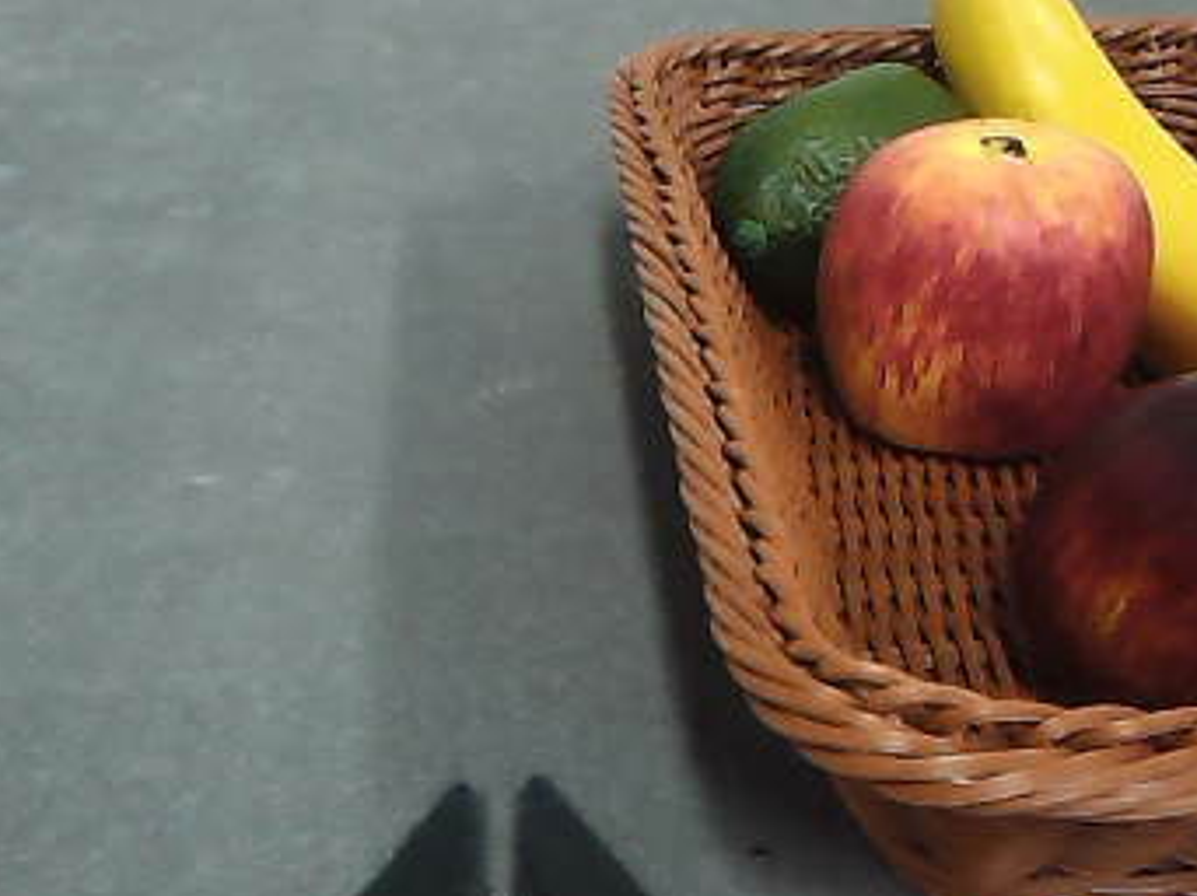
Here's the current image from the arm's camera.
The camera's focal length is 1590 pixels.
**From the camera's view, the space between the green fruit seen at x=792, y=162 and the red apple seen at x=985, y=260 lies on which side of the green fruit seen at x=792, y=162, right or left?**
right

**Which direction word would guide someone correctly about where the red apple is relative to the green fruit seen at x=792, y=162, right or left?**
right

